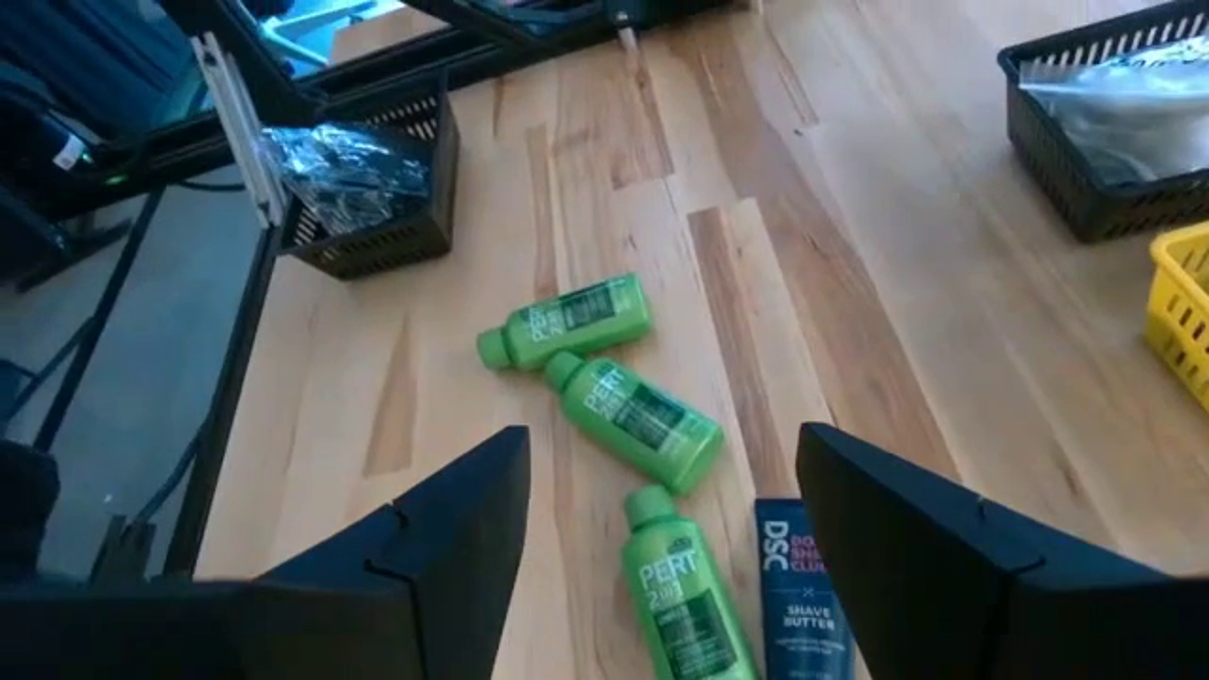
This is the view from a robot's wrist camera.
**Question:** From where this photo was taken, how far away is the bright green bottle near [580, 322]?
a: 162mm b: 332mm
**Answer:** b

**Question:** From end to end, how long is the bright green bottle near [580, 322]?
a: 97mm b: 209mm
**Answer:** a

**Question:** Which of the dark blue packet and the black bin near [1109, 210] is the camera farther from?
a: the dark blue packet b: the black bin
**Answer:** b

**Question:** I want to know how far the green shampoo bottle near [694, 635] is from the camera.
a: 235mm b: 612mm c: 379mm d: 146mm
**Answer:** a

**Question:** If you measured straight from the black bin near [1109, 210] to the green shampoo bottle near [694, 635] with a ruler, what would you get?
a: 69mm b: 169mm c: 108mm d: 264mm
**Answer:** d

